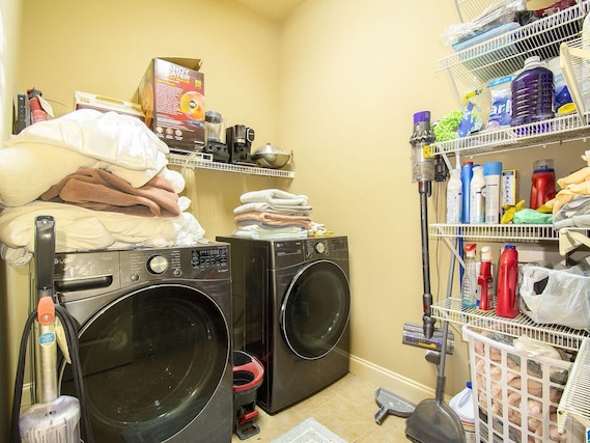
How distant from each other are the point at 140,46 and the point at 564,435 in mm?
2899

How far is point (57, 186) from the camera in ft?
3.29

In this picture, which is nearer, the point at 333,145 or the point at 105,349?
the point at 105,349

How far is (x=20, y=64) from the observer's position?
156 centimetres

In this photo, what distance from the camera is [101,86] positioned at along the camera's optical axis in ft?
6.14

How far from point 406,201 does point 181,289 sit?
1339 millimetres

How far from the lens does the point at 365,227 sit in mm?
2020

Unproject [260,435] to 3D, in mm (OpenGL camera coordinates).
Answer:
(-170, -1062, -1482)

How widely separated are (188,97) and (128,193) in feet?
2.98

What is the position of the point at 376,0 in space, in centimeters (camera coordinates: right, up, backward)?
(54, 145, -196)

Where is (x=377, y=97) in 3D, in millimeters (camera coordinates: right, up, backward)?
(544, 816, -1960)

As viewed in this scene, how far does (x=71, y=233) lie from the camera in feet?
3.26

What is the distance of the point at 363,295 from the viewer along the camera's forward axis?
6.66 ft

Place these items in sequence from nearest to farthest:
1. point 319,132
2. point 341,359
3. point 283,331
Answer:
point 283,331, point 341,359, point 319,132

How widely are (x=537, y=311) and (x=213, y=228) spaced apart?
197 centimetres

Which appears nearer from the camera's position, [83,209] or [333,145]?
[83,209]

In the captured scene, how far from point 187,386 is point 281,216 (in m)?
1.03

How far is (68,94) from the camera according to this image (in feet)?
5.78

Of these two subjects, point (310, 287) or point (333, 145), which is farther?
point (333, 145)

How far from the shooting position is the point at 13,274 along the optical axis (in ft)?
4.57

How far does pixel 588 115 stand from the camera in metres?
0.99

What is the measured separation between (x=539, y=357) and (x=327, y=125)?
6.04 ft

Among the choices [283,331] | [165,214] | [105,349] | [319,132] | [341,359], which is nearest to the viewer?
[105,349]
